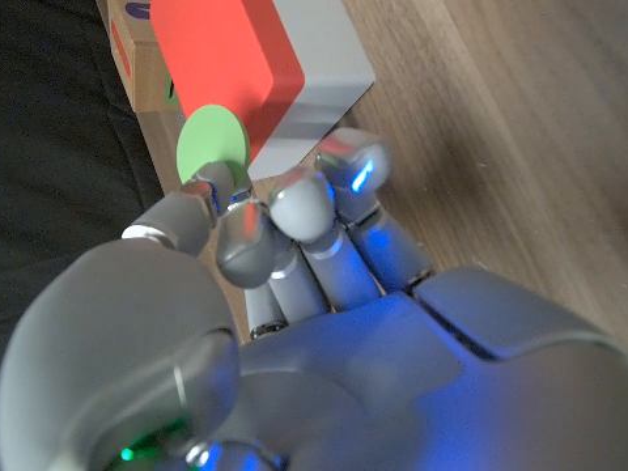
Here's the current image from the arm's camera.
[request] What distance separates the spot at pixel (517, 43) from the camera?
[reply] About 0.144 m.
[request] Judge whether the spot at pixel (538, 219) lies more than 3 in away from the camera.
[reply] Yes.
